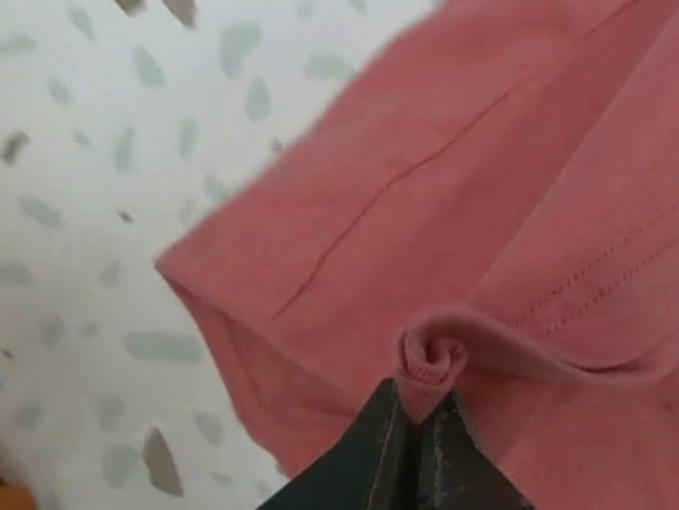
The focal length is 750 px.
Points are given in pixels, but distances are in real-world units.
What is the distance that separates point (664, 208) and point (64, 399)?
0.235m

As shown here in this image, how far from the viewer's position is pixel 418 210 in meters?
0.255

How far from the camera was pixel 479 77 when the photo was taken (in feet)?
0.838

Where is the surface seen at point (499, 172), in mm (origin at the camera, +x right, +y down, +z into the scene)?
(54, -28, 252)

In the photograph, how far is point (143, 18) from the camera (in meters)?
0.303

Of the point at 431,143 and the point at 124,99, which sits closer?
the point at 431,143

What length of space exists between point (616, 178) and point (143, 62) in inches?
7.50

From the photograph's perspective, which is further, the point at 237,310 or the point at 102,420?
the point at 102,420

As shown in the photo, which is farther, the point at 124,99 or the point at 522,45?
the point at 124,99

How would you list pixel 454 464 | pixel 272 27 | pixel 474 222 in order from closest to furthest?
pixel 454 464, pixel 474 222, pixel 272 27

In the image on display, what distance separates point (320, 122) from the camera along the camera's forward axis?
0.917 ft

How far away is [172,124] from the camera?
0.299 m

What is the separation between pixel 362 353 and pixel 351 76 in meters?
0.103

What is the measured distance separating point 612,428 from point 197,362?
15.6 cm

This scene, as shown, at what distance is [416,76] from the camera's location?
26.3cm

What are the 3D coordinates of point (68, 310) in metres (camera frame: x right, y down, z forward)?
(-0.103, 0.022, 0.309)

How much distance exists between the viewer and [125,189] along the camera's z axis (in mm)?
304

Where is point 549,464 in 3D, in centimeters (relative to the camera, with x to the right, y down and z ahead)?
(7.1, 7.1, 24.6)

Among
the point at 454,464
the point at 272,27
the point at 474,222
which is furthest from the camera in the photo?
the point at 272,27

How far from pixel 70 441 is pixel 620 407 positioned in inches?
8.26

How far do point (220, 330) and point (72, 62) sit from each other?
12.3 cm

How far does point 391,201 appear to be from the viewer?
0.256 meters

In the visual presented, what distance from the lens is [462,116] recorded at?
0.254 metres
